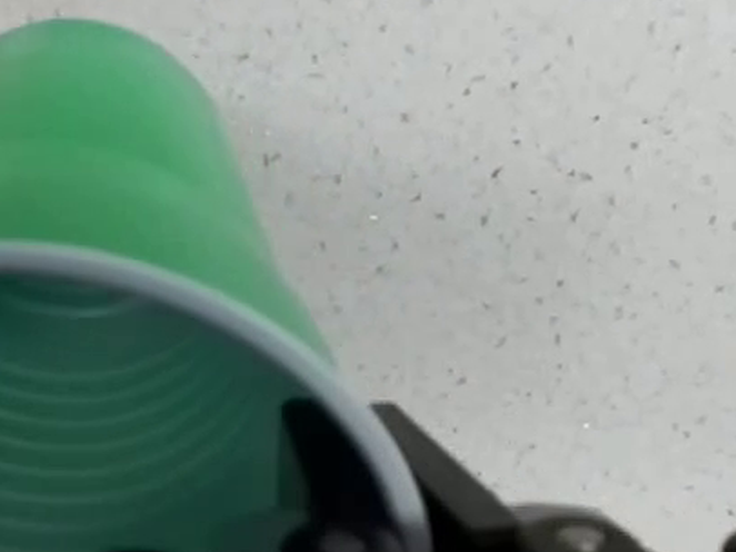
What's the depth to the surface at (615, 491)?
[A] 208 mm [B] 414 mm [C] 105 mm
[B]
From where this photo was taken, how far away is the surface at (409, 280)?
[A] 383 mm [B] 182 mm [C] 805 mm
[A]
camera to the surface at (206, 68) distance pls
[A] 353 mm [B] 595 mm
[A]
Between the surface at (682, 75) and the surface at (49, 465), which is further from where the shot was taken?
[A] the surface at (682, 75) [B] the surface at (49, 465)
[A]
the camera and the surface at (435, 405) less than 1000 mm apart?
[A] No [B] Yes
[B]
